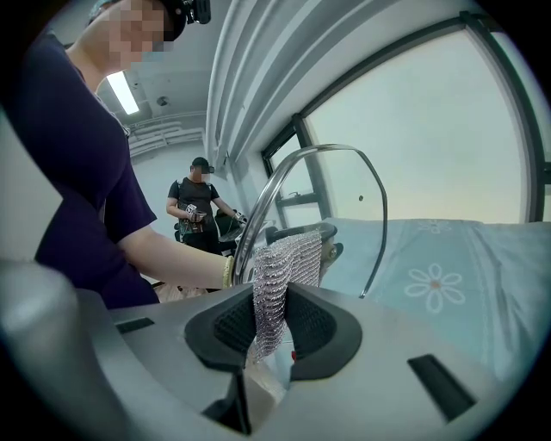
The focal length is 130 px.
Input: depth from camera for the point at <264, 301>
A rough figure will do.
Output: Looks like 3 in.
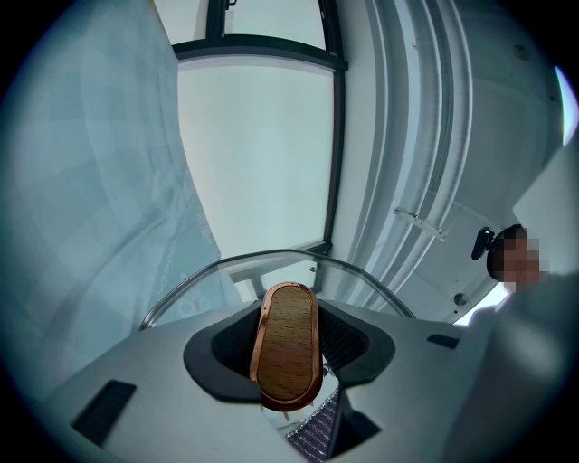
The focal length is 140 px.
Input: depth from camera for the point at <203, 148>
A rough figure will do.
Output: Looks like 26 in.
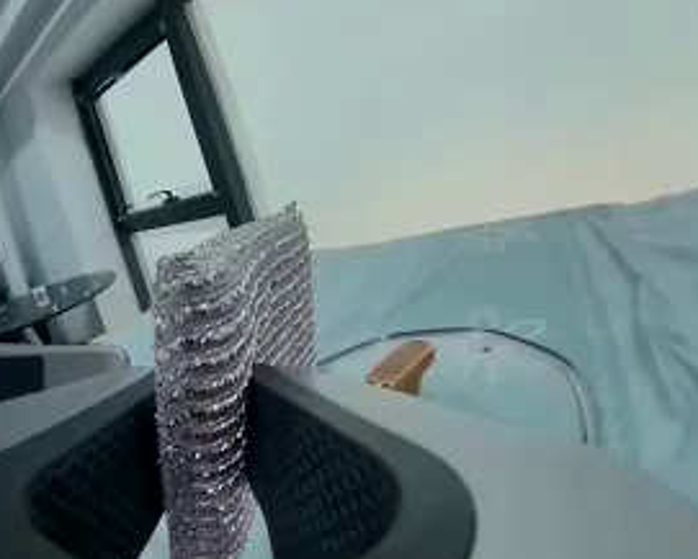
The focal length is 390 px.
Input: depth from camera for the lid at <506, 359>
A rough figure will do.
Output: Looks like 17 in.
